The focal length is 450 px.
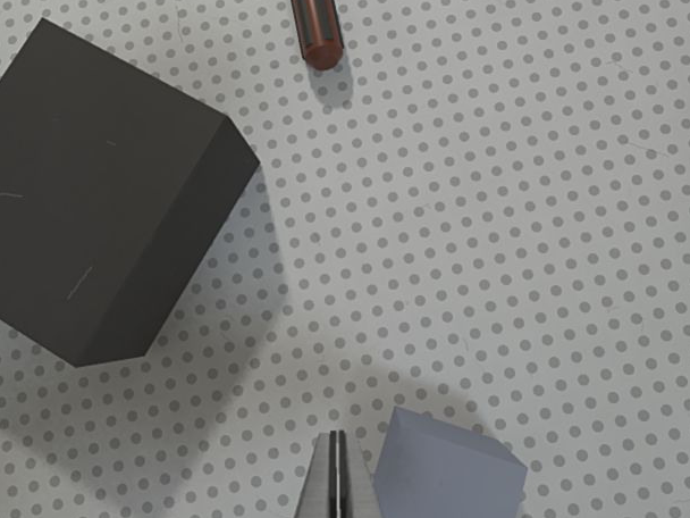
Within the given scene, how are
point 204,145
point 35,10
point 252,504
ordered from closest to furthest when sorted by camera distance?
point 204,145 < point 252,504 < point 35,10

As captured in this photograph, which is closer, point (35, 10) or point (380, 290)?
point (380, 290)

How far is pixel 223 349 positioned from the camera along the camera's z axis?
0.571 feet

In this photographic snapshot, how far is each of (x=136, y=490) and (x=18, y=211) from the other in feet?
0.352

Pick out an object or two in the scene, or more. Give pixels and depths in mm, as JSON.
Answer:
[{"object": "box", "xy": [97, 197], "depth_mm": 139}, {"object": "block", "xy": [446, 476], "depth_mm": 134}]

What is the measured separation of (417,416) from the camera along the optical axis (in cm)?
16.0

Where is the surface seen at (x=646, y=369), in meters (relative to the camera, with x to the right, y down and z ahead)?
(0.109, 0.040, 0.165)

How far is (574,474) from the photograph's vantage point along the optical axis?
162 mm

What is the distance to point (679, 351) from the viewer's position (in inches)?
6.52

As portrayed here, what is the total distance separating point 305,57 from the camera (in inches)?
6.93

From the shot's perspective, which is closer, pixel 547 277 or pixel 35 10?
pixel 547 277

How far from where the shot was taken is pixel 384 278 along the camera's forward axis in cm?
17.4

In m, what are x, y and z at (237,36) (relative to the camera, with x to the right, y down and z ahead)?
(-0.045, -0.093, 0.191)

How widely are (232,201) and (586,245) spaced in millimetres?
136

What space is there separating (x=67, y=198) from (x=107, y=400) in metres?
0.081

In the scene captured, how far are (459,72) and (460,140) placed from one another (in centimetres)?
2.9

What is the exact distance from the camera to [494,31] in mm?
185

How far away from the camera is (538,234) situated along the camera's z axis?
17.4 cm
